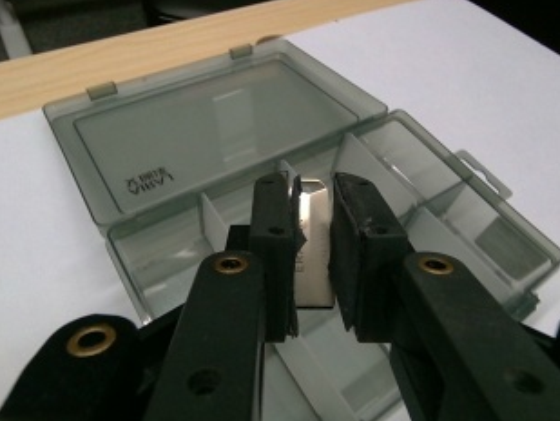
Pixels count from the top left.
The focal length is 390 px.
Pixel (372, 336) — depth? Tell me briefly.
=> From where the picture was taken, pixel (372, 336) is about 8.5 centimeters away.
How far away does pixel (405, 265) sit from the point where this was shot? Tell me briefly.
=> The distance from the camera to pixel (405, 265) is 7.5 centimeters.
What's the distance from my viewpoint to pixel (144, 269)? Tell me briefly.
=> Relative to the camera, pixel (144, 269) sits at a depth of 21.2 centimeters.
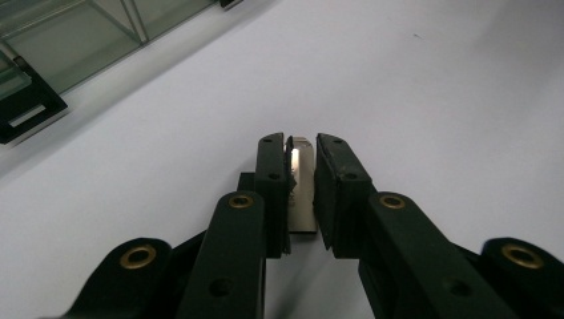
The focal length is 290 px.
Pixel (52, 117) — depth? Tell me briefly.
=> From where the picture was taken, pixel (52, 117) is about 12.2 centimeters away.
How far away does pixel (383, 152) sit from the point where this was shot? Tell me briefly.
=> The distance from the camera to pixel (383, 152) is 12.1 centimeters.
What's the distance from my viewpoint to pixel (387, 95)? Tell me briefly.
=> Relative to the camera, pixel (387, 95) sits at a depth of 13.6 centimeters.
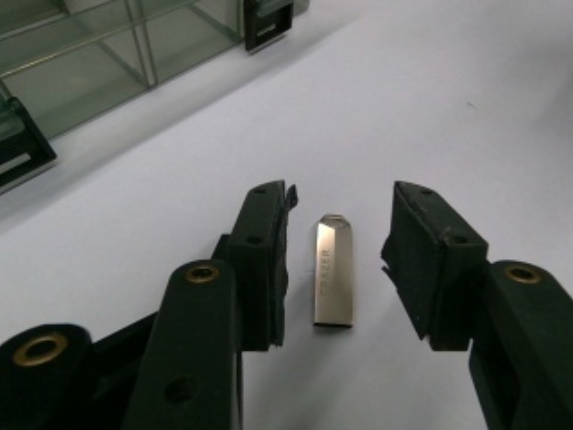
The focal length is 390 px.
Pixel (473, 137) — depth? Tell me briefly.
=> From where the picture was taken, pixel (473, 137) is about 16.7 centimeters away.
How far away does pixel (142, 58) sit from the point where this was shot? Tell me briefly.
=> The distance from the camera to pixel (142, 58) is 14.9 centimeters.
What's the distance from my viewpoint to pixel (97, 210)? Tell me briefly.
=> Relative to the camera, pixel (97, 210) sits at a depth of 13.4 centimeters.
